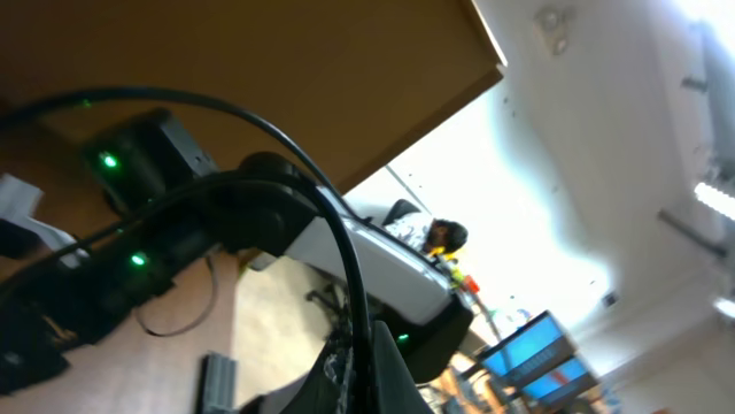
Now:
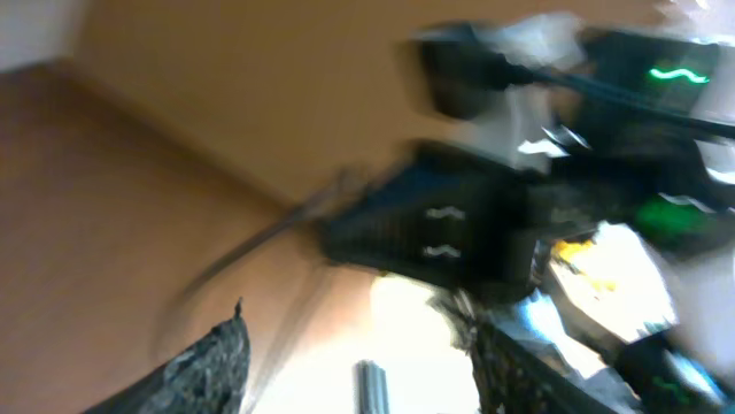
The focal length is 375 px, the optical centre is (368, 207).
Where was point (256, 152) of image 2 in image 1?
hidden
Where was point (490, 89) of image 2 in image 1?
moved
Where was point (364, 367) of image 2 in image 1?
[206, 358]
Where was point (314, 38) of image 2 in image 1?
[189, 26]
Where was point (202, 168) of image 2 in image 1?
[44, 140]
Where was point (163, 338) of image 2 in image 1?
out of view
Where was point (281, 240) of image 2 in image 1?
hidden
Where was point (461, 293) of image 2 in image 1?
moved
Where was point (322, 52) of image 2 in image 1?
[197, 42]
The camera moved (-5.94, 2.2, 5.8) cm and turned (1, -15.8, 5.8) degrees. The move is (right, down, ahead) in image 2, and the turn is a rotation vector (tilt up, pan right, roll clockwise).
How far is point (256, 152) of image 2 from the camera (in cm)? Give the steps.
Match in image 1: hidden, so can't triangulate
Depth by eye ≈ 82.4 cm
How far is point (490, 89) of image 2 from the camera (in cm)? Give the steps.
Match in image 1: it moved, so can't triangulate
Depth by eye ≈ 16.9 cm
